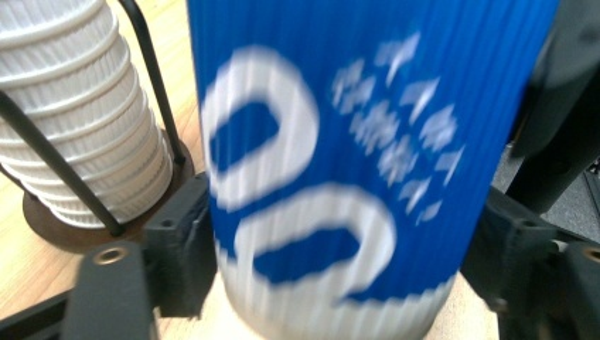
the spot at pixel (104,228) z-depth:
7.4 in
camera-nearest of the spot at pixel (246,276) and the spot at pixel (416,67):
the spot at pixel (416,67)
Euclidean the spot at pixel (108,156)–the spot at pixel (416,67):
6.3 in
